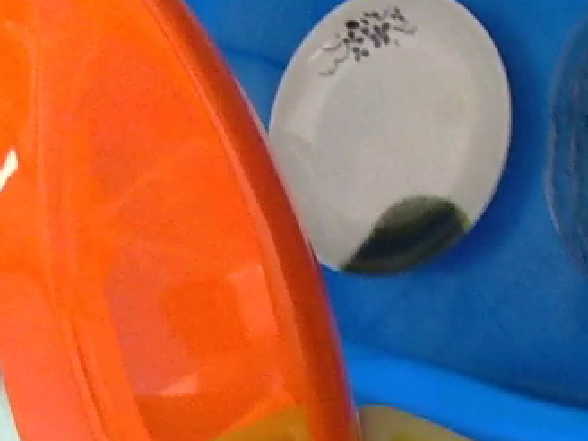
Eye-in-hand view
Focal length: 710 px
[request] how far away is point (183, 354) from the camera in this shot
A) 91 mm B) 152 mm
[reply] B
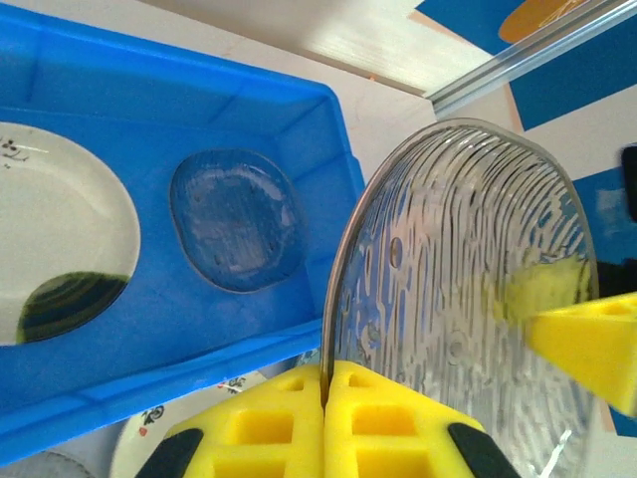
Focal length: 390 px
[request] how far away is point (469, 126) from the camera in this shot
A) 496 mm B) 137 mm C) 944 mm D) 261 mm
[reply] B
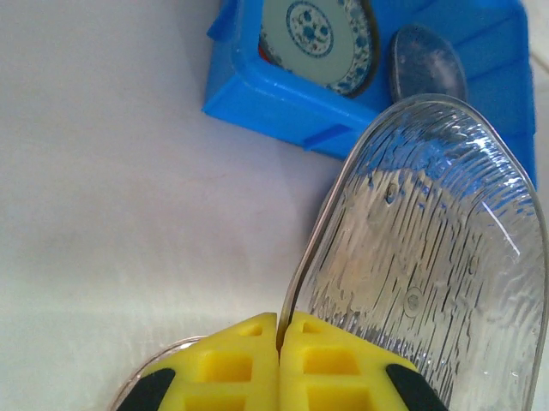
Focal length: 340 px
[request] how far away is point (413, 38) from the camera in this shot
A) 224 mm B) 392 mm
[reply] B
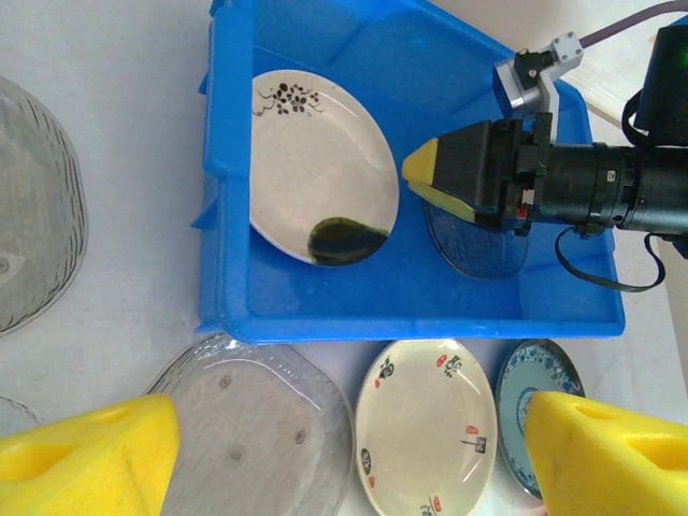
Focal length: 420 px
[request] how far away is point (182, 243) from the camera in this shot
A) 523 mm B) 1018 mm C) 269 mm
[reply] C
